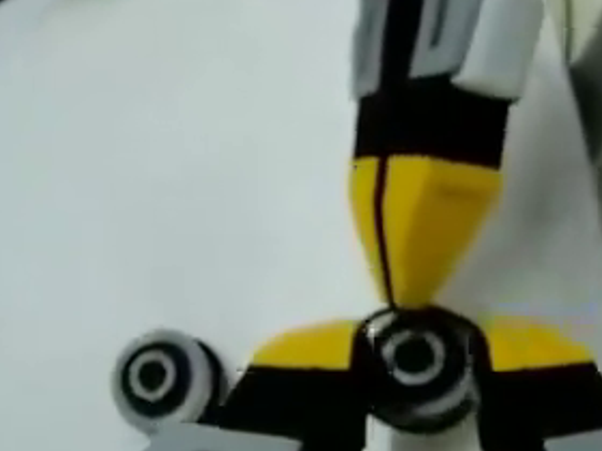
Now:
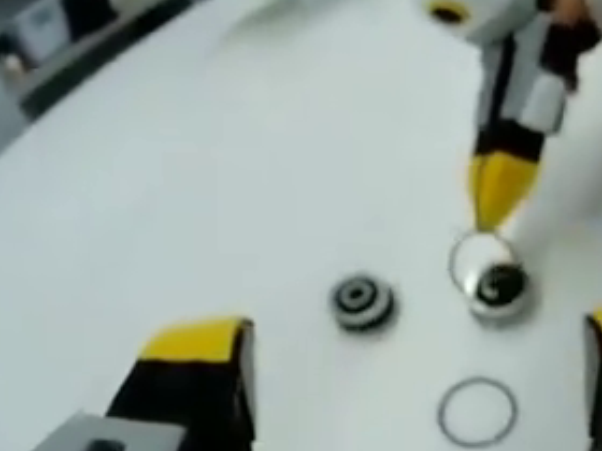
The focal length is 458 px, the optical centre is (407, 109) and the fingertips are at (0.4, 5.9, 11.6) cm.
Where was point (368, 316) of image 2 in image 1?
[179, 421]
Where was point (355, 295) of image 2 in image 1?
[153, 378]
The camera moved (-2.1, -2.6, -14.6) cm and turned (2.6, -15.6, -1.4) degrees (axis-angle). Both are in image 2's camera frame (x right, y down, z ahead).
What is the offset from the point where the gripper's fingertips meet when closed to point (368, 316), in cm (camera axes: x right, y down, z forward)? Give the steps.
In image 1: (179, 421)
Lens distortion: too large to triangulate
Depth ~ 26.5 cm
Right of the camera ~ -2.4 cm
Down from the camera ~ 13.0 cm
From the fingertips = (right, down, depth) - fingertips = (-2.4, 13.0, 26.5) - (0.4, 5.9, 11.6) = (-2.8, 7.1, 14.9) cm
Between the fingers? no
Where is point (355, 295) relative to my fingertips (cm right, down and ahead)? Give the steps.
In image 1: (153, 378)
Lens distortion: too large to triangulate
Depth ~ 28.2 cm
Right of the camera ~ -3.4 cm
Down from the camera ~ 12.3 cm
From the fingertips = (right, down, depth) - fingertips = (-3.4, 12.3, 28.2) - (0.4, 5.9, 11.6) = (-3.8, 6.4, 16.6) cm
Between the fingers? no
